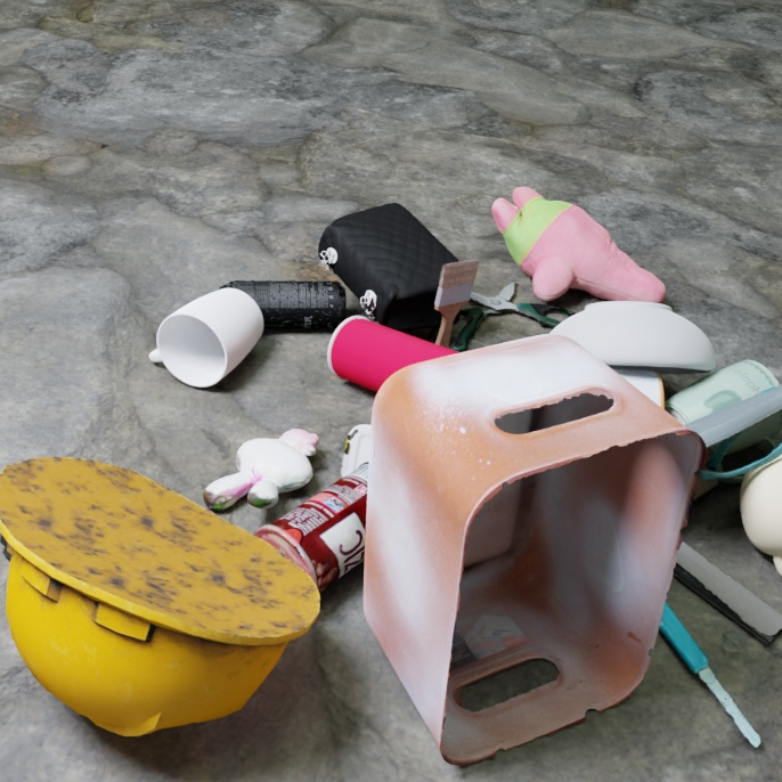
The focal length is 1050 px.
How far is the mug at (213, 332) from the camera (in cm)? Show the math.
Edge pixels: (249, 295), (171, 374)
Physical size ~ 11.5 cm
Size in the image = sqrt((249 - 171)**2 + (374 - 295)**2) = 111 px
Depth = focal length * physical size / size in the image = 1050 * 11.5 / 111 = 108.8 cm
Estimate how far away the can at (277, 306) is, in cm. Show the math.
Edge pixels: (222, 287), (342, 287)
Physical size ~ 13.3 cm
Size in the image = 342 - 222 = 120 px
Depth = focal length * physical size / size in the image = 1050 * 13.3 / 120 = 116.4 cm
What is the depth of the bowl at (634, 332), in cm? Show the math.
Edge pixels: (551, 331), (711, 342)
Physical size ~ 16.4 cm
Size in the image = sqrt((711 - 551)**2 + (342 - 331)**2) = 160 px
Depth = focal length * physical size / size in the image = 1050 * 16.4 / 160 = 107.6 cm
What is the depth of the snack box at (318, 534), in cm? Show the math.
Edge pixels: (256, 535), (368, 464)
Physical size ~ 10.9 cm
Size in the image = sqrt((368 - 256)**2 + (535 - 464)**2) = 133 px
Depth = focal length * physical size / size in the image = 1050 * 10.9 / 133 = 86.1 cm
